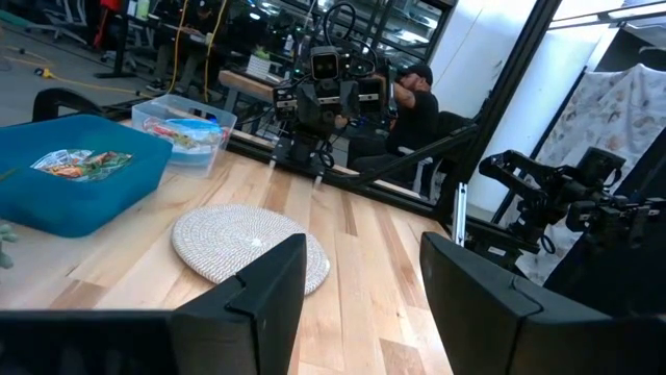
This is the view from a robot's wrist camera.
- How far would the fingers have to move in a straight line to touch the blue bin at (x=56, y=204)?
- Approx. 333 millimeters
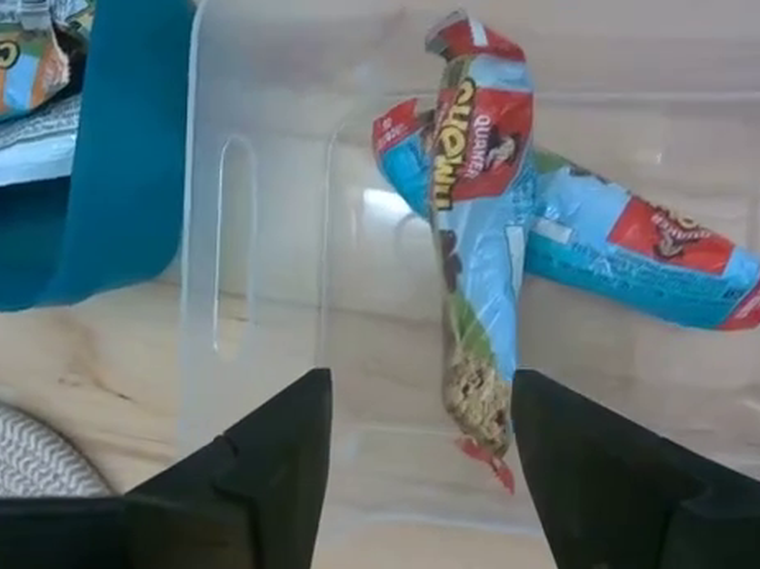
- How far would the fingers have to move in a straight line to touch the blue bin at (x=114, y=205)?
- Approx. 111 millimeters
